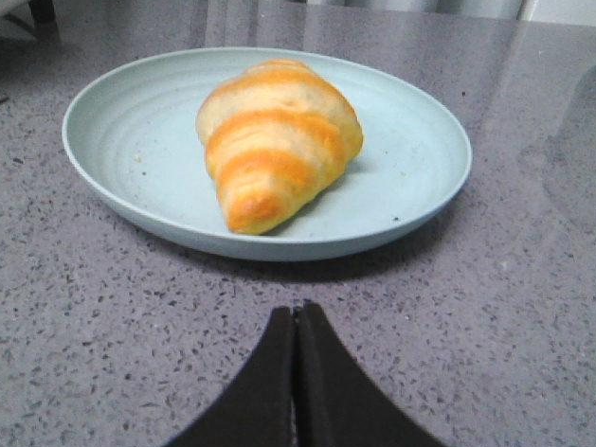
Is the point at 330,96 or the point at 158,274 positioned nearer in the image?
the point at 158,274

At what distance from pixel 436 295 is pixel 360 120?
0.143 metres

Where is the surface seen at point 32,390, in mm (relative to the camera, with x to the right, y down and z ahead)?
(-80, 50, 142)

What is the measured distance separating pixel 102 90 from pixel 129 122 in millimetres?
21

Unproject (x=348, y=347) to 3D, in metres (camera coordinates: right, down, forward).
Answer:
(0.018, 0.044, 0.167)

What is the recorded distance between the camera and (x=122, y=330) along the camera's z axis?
0.531ft

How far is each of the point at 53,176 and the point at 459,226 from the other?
198 millimetres

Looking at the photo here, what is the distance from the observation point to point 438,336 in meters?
0.175

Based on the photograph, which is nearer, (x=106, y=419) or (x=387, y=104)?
(x=106, y=419)

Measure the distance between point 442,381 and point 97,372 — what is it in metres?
0.113

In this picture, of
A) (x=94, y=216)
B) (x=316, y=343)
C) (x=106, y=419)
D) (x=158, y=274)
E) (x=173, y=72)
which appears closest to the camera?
(x=316, y=343)

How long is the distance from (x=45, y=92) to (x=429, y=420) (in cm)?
28.6

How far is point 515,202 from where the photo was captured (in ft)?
0.825

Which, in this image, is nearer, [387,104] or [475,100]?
[387,104]

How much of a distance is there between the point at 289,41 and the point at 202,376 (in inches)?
13.64

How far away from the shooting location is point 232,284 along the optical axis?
7.25 inches

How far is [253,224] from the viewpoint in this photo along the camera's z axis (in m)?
0.191

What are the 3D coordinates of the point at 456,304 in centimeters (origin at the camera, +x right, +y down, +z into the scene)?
(6.3, 3.2, 18.9)

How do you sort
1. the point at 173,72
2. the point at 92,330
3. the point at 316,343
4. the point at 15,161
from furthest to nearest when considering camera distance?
the point at 173,72 → the point at 15,161 → the point at 92,330 → the point at 316,343

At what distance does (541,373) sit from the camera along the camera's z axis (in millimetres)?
167

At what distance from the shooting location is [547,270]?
0.691 feet

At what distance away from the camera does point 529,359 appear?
0.562 feet

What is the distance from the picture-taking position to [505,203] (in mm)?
250
